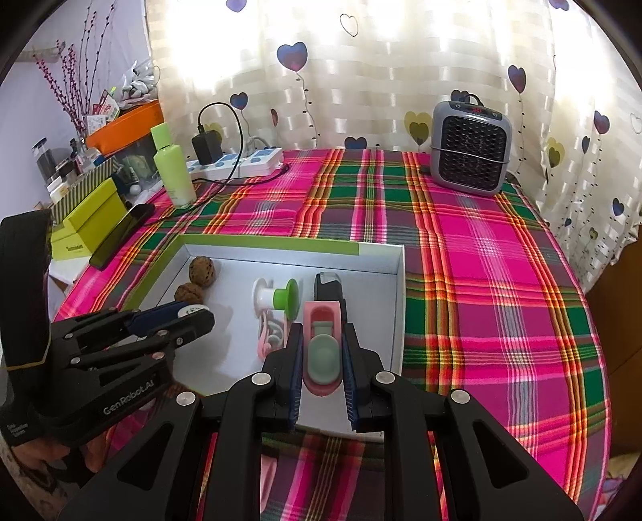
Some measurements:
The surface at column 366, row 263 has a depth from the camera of 8.4 in.
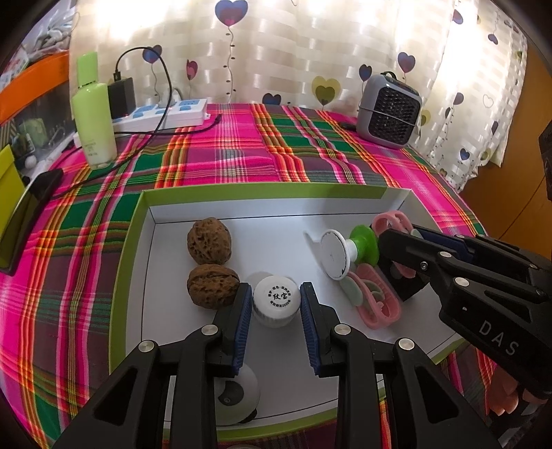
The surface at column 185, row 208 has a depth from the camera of 5.7 in.
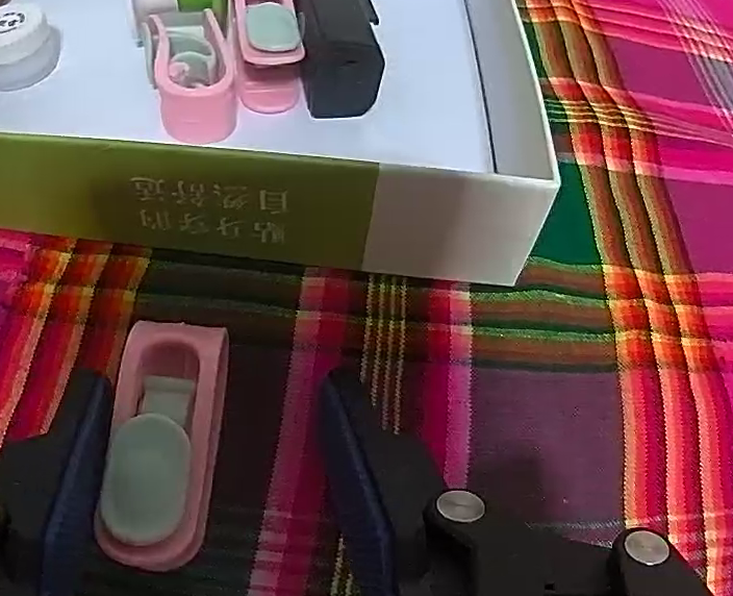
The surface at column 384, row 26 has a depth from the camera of 7.9 in.
